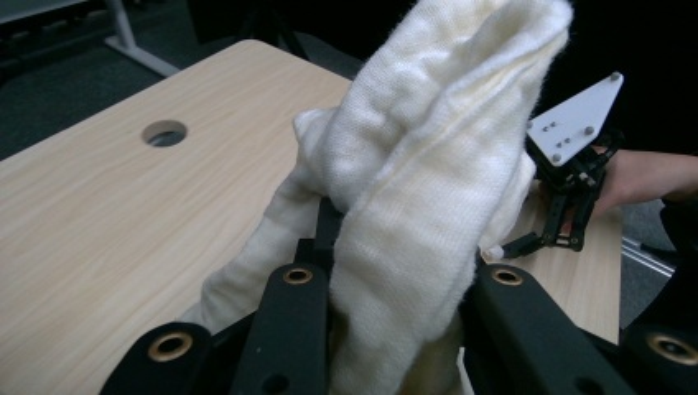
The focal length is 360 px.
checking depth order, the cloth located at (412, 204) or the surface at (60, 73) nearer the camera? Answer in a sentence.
For the cloth located at (412, 204) versus the surface at (60, 73), closer to the camera is the cloth located at (412, 204).
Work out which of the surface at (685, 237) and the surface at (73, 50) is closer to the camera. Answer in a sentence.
Of the surface at (685, 237) and the surface at (73, 50), nearest the camera position is the surface at (685, 237).
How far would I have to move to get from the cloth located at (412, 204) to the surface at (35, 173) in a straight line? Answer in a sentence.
distance from the cloth located at (412, 204) to the surface at (35, 173) is roughly 43 cm
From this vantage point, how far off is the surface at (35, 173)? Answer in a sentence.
The distance from the camera to the surface at (35, 173) is 35 cm.
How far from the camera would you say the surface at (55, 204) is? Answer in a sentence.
The distance from the camera to the surface at (55, 204) is 33 cm.
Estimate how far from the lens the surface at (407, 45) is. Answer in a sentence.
From the lens, the surface at (407, 45) is about 9 cm away.
